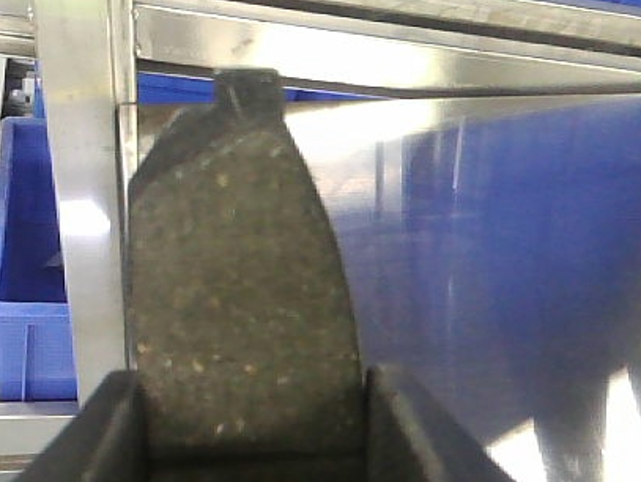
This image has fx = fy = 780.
(1) Measure the straight-line distance from point x=241, y=255 to point x=627, y=109. In cm, please.
Solution: 57.9
(2) please estimate depth for point x=583, y=128
In cm, please.
Solution: 59.1
(3) Estimate the distance from the camera to point x=511, y=296. In cm, please.
Solution: 43.7
(4) Estimate the real-world distance between point x=474, y=456 and point x=66, y=370. In cm, please.
Solution: 80.3
(5) Could you check if point x=263, y=92 is closer to the camera than 5.5 centimetres? (Y/N)
Solution: N
(6) please estimate depth for point x=241, y=255
In cm, please.
Solution: 10.9
(7) What's nearer the camera in this picture, point x=66, y=370 or point x=627, y=109?
Solution: point x=627, y=109
